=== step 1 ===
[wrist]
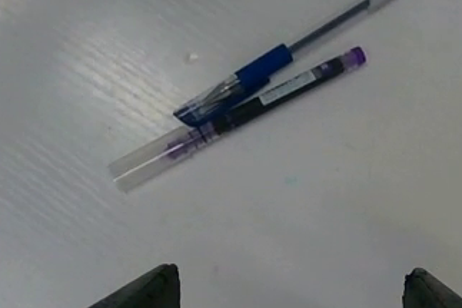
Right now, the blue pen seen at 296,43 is 17 centimetres from the gripper tips.
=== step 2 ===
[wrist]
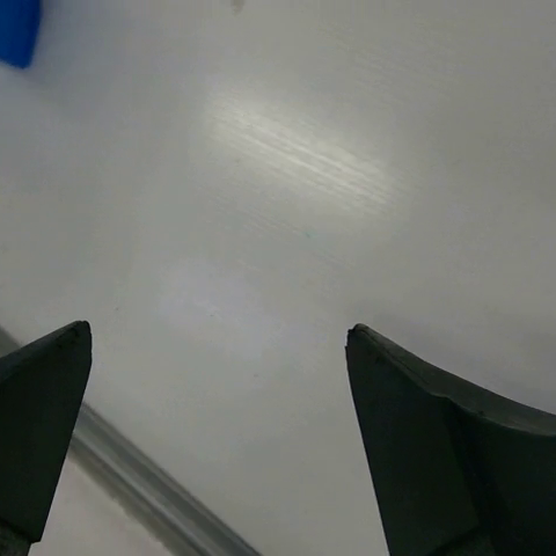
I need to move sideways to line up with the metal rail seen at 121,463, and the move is 11 centimetres left.
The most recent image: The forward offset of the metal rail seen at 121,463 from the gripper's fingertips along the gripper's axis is 6 centimetres.
